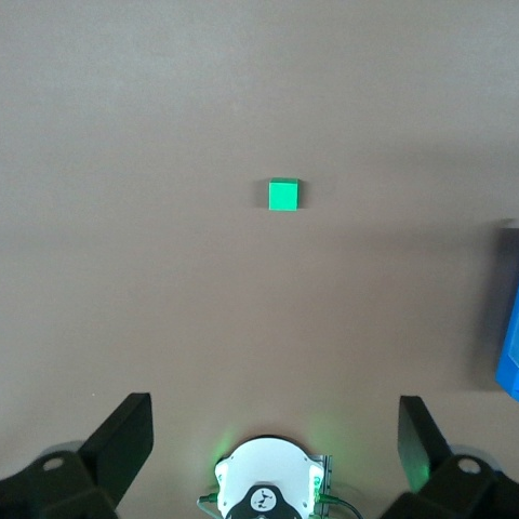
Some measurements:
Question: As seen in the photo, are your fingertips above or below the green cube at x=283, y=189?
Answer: below

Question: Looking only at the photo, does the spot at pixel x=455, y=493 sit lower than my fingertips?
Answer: yes

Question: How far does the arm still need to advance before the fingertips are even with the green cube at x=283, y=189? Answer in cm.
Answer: 36.1 cm

